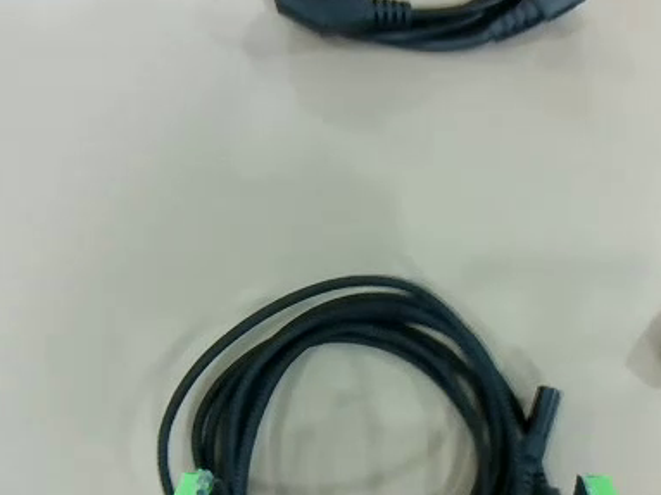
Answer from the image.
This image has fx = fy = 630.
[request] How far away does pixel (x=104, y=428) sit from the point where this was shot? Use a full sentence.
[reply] From where the picture was taken, pixel (x=104, y=428) is about 237 millimeters away.
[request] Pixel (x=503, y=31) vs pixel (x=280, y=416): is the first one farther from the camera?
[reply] Yes.
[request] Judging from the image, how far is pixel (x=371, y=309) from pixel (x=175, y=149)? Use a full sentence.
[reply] The distance separating pixel (x=371, y=309) and pixel (x=175, y=149) is roughly 110 millimeters.
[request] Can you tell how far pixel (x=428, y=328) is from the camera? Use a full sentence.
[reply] The depth at pixel (x=428, y=328) is 253 millimeters.
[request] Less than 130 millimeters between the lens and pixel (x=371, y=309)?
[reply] No.
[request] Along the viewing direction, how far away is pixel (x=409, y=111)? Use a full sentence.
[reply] The distance from the camera to pixel (x=409, y=111) is 279 millimeters.
